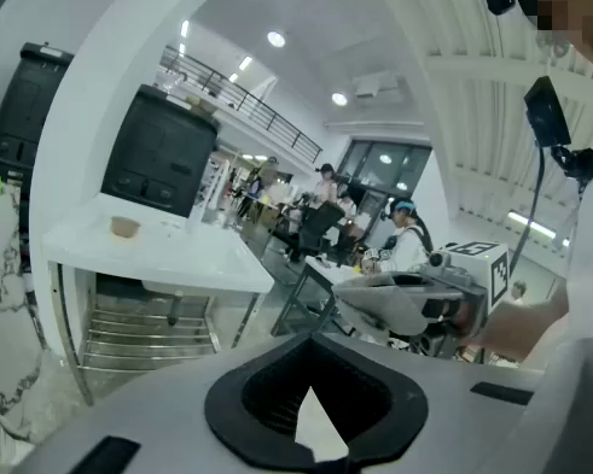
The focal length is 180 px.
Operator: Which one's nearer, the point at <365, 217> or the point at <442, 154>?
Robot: The nearer one is the point at <442, 154>.
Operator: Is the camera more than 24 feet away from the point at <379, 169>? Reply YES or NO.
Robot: NO
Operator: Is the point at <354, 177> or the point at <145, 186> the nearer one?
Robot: The point at <145, 186>, I think.
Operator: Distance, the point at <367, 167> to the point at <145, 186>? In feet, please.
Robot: Roughly 19.2 feet.
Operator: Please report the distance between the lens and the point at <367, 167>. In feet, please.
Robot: It's 17.7 feet away.
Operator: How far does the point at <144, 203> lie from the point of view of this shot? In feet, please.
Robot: That's 2.8 feet.
